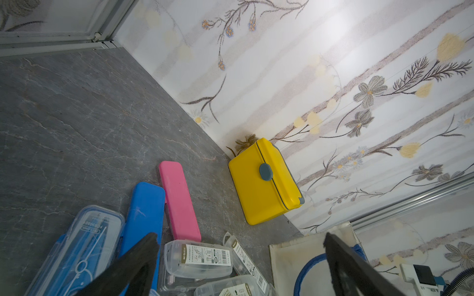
(1) What side-to-side motion aligns the claw with the pink case seen at (185, 228), in inches?
Solution: left: 3.8
(2) Side of the blue case seen at (145, 215) with respect to the end effector: left or right?
Solution: left
(3) Need depth of the pink case seen at (185, 228) from the camera. [inches] Leave out the unit.
Solution: 11.2
